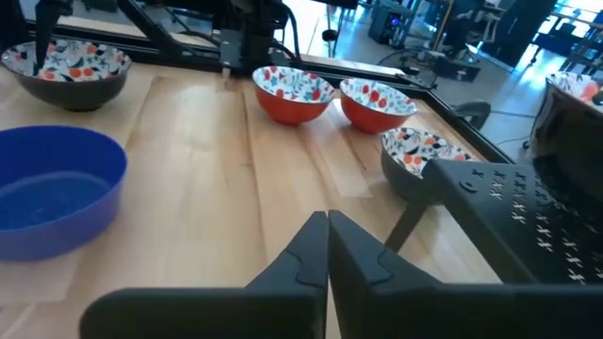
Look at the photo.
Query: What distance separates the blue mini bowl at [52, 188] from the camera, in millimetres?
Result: ~260 millimetres
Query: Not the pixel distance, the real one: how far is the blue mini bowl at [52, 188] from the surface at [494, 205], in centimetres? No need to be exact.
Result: ~33 centimetres
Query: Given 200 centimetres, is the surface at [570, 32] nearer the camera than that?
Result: nope
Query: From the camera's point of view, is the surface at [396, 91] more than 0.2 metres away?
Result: yep
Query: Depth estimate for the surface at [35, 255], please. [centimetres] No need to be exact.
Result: ~21 centimetres
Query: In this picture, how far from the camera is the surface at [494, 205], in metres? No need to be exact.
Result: ~0.14 metres
